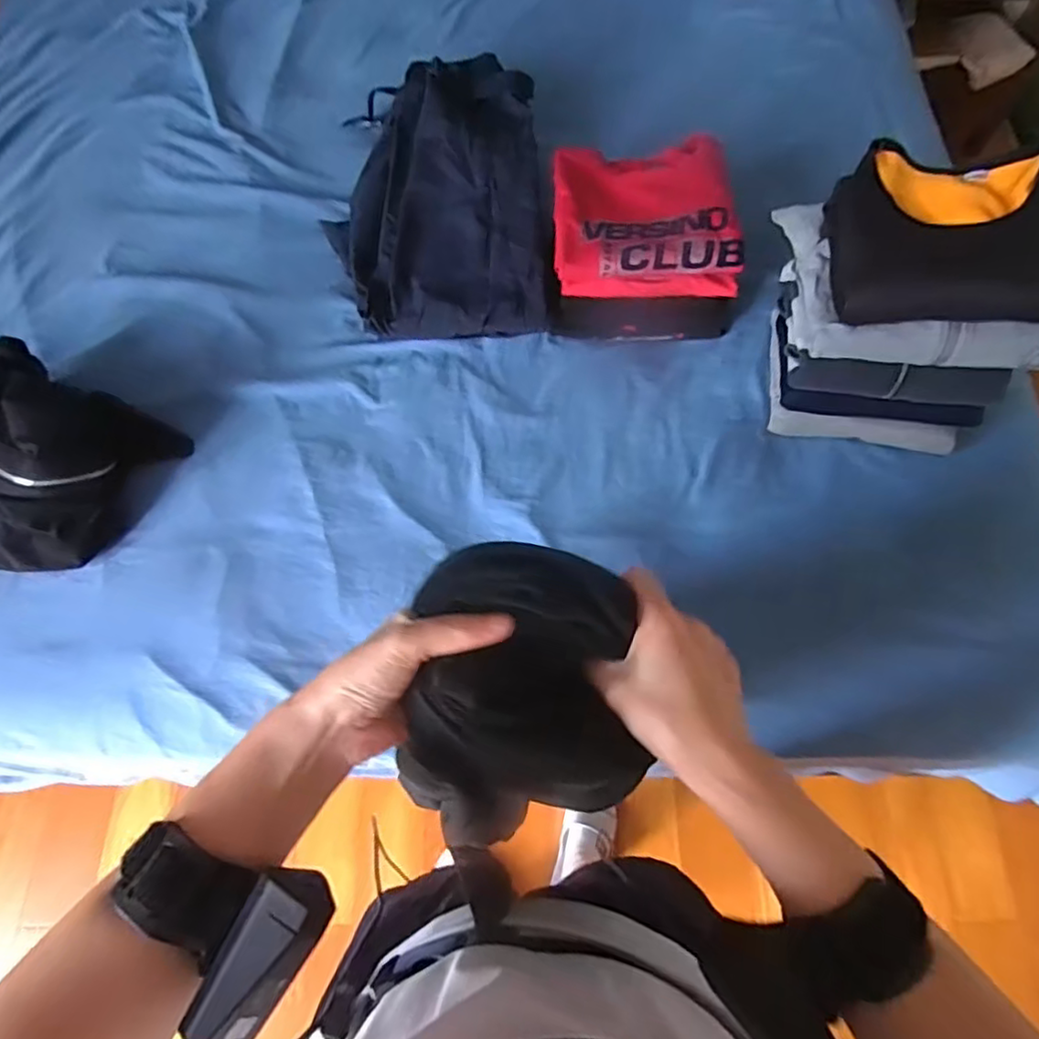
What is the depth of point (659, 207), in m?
0.882
